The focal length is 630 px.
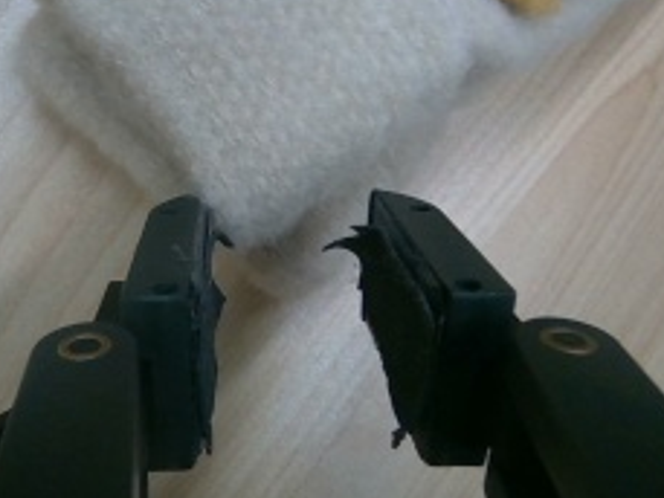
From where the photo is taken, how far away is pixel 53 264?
0.12m

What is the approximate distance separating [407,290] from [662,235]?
0.11 m

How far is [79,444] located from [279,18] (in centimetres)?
8.4

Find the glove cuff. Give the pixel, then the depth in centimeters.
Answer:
(259, 70), 11.6 centimeters

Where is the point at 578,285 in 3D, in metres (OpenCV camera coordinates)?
(0.057, 0.009, 0.156)

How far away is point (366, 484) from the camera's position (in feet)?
0.44

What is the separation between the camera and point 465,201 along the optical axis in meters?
0.15

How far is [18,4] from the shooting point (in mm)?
121

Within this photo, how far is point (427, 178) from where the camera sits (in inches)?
5.77

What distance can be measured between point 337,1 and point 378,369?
0.245ft

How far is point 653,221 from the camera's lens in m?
0.17

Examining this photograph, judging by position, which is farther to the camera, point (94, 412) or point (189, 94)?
point (189, 94)

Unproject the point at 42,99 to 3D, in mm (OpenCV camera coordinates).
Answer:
(-58, -30, 121)

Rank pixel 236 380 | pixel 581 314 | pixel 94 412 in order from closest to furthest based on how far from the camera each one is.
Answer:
pixel 94 412 < pixel 236 380 < pixel 581 314

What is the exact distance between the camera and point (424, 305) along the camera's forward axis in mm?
82

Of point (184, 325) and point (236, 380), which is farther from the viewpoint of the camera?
point (236, 380)

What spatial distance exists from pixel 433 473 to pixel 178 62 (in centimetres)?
10.0

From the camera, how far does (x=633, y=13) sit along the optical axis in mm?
170
